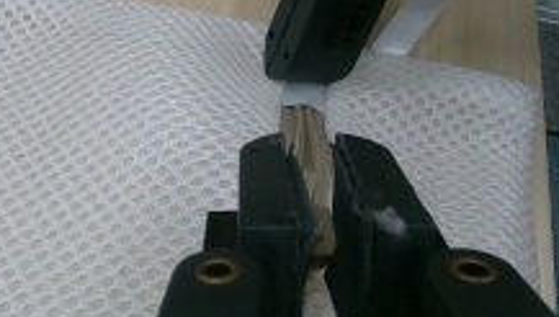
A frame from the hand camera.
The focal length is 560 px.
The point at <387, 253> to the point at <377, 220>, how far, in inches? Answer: 0.2
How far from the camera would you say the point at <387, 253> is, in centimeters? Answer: 7.6
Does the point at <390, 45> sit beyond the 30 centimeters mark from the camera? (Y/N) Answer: N
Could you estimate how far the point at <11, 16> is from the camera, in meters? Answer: 0.172
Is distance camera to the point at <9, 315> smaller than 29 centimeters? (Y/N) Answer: Y
